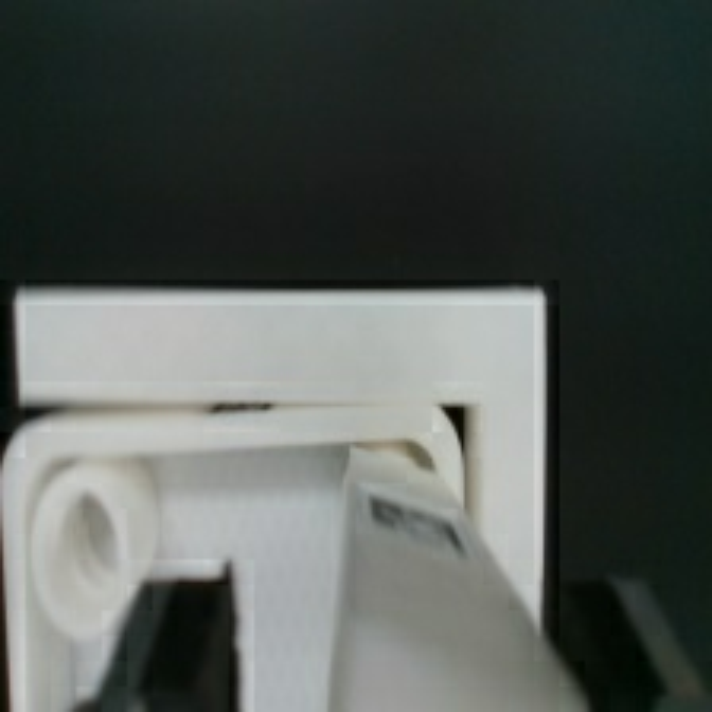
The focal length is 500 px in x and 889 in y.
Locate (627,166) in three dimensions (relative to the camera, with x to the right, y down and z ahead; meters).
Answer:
(0.099, -0.038, 0.187)

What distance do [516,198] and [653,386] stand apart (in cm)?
6.6

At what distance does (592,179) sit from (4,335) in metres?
0.222

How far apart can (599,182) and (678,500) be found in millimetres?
75

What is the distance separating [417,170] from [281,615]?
109 millimetres

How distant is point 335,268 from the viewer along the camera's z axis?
0.188 m

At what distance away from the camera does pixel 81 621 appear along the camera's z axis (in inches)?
6.63

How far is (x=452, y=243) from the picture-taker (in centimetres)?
18.8

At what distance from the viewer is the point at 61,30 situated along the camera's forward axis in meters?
0.183

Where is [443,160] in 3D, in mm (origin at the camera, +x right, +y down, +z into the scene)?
(31, -40, 187)

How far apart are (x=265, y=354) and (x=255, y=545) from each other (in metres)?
0.051

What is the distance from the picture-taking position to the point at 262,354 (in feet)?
0.533

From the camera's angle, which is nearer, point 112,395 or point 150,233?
point 112,395

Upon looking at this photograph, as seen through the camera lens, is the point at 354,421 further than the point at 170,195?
No

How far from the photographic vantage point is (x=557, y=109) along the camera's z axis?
186mm

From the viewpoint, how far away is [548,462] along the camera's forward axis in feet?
0.629

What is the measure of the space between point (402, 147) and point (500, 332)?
0.055 meters

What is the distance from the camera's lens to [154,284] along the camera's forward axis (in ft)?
0.616

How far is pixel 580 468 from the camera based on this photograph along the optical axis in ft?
0.629

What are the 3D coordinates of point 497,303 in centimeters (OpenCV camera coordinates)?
(4.4, -0.9, 16.3)

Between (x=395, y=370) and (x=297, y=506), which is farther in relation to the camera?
(x=297, y=506)
